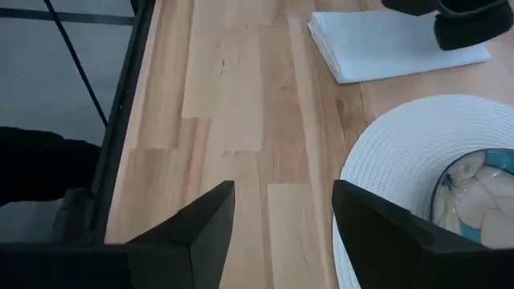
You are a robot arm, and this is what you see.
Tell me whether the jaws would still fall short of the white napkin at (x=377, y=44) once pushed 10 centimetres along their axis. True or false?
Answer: true
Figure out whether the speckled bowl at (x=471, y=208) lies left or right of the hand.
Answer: For the speckled bowl at (x=471, y=208), it's right.
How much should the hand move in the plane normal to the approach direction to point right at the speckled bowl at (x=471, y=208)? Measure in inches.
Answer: You'd move 7.7 inches to the right and 3.5 inches down.
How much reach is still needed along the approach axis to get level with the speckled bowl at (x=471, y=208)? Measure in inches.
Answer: 4.6 inches along the approach axis.
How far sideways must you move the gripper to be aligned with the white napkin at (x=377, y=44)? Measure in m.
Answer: Should be 0.154 metres to the right.
